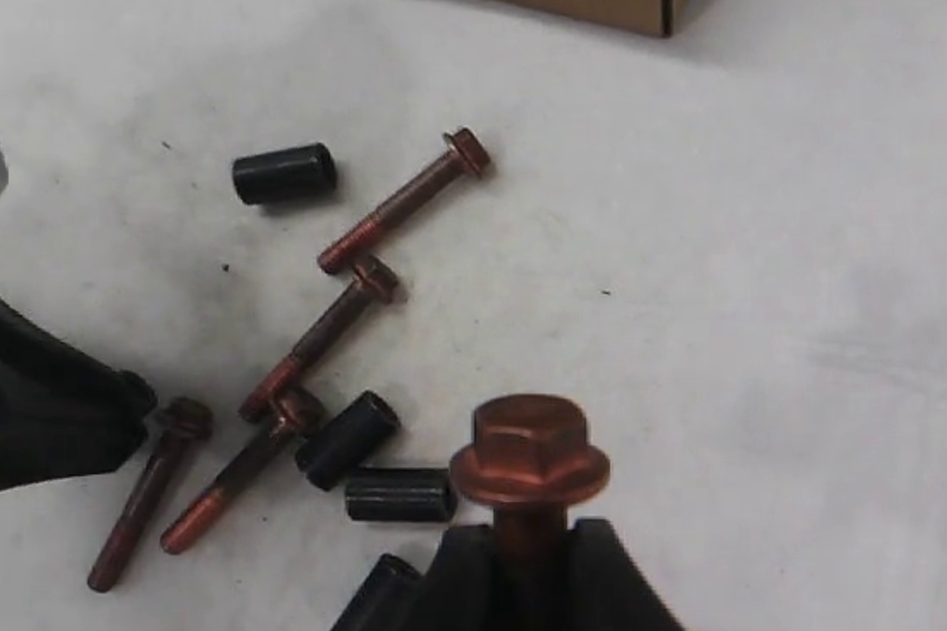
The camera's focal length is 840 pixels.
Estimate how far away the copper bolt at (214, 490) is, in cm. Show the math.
Physical span ≈ 7.5 cm
Endpoints: (161, 541), (313, 397)
Span in the image = √((313 - 161)² + (541 - 397)²) = 209 px
Depth = focal length · physical span / span in the image = 840 · 7.5 / 209 = 30.1 cm
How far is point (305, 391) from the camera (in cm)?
30.0
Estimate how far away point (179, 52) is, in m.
0.331
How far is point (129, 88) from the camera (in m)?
0.332
